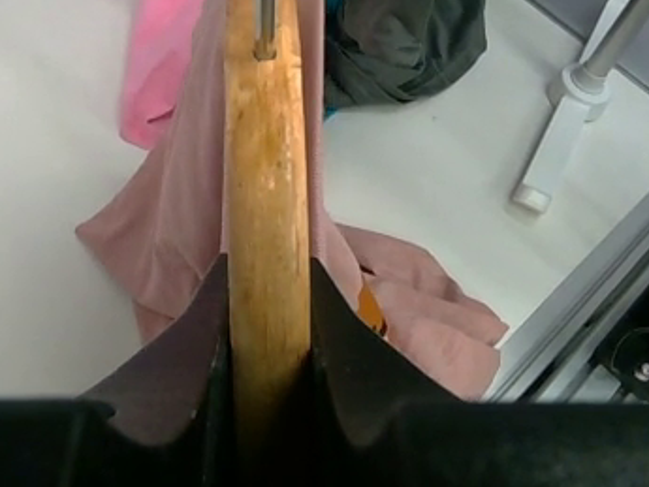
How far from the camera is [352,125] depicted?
0.671 meters

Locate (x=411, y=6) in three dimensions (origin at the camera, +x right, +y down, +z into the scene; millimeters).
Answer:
(60, -166, 505)

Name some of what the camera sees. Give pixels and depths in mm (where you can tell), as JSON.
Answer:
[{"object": "t-shirt", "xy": [414, 298], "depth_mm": 540}, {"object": "wooden hanger", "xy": [266, 157]}]

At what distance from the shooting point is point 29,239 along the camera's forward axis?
53.6cm

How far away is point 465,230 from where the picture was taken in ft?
2.099

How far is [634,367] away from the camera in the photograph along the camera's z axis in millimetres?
596

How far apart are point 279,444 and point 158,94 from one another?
1.751ft

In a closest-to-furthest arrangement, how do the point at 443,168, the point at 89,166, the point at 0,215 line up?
the point at 0,215
the point at 89,166
the point at 443,168

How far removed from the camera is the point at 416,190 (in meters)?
0.649

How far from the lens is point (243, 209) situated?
0.099 meters

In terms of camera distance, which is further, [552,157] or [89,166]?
[552,157]

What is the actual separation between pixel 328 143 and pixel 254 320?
0.562 meters

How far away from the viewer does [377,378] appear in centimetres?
8.8

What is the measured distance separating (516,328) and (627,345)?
0.294 feet

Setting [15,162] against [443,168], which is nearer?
[15,162]

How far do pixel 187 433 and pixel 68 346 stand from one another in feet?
1.546

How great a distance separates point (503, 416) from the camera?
3.5 centimetres

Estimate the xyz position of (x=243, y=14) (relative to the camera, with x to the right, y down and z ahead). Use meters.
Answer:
(-0.012, -0.033, 0.103)
